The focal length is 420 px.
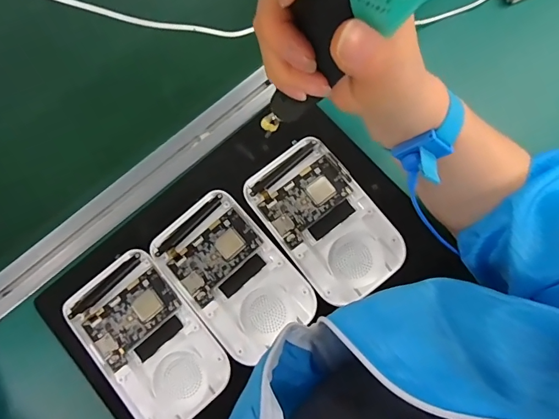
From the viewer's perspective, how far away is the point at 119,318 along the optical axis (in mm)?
394

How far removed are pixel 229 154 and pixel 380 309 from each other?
221 mm

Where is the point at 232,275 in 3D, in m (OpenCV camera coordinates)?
(-0.045, 0.063, 0.402)

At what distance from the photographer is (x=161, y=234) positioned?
40.2 cm

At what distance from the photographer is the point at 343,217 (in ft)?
1.36

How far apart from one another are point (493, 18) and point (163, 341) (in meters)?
0.57

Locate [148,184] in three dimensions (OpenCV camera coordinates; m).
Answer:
(-0.148, -0.028, 0.471)

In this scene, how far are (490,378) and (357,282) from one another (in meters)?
0.17

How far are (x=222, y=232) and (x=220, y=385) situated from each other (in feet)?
0.46

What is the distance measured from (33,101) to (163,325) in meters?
0.41

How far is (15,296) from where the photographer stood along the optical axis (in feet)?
1.42

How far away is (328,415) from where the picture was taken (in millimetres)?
284

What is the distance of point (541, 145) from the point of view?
1.951 feet

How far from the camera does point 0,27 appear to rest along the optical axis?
0.57 m

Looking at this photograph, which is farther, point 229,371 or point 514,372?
point 229,371

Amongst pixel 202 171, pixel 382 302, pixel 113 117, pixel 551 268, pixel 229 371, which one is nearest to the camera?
pixel 551 268

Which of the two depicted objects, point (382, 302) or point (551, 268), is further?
point (382, 302)

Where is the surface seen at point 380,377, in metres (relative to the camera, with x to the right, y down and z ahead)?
(0.059, 0.098, 0.242)

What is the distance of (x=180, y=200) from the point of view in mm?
414

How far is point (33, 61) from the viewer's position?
59.6 cm

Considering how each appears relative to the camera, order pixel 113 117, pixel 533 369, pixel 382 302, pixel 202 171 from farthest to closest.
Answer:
pixel 113 117 → pixel 202 171 → pixel 382 302 → pixel 533 369

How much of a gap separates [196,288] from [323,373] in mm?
144
